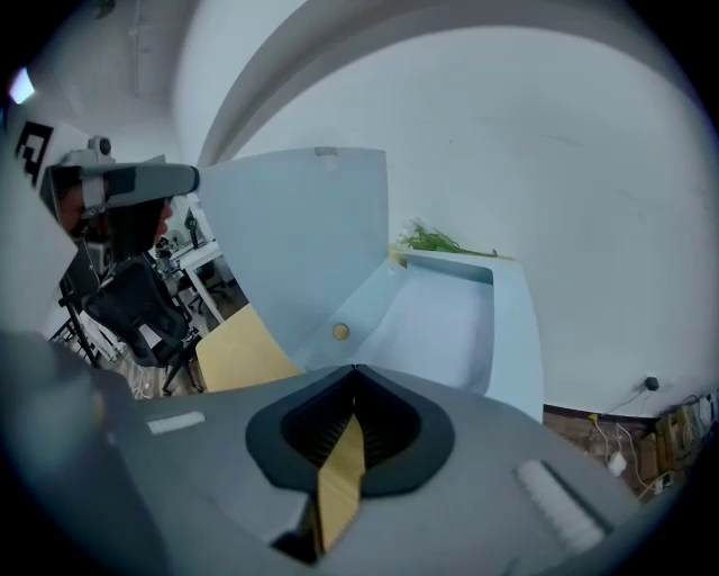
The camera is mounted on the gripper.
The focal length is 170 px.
depth from camera for the spot at pixel <471, 155>
Measure in millimeters. -> 299 mm, roughly.
Give me the depth of the spot at pixel <502, 222>. Measure in millimeters. -> That's 335 mm.
Along the viewing direction, how far away is the spot at pixel <480, 206>? Measure in millimeters. -> 351 mm.
Tell me the distance from the viewpoint to the spot at pixel <488, 185>. Measure in millimeters. -> About 314 mm.
Give me the direct distance from the spot at pixel <502, 222> to the spot at pixel <471, 155>. Measure in millimeters. -> They're about 179 mm apart.
Is the spot at pixel <223, 150> or the spot at pixel <487, 151> the nearer one? -> The spot at pixel <487, 151>, by the look of it.
Straight-line distance, the spot at pixel <480, 206> to the spot at pixel <488, 185>? Measure in millimeters. -> It's about 57 mm.
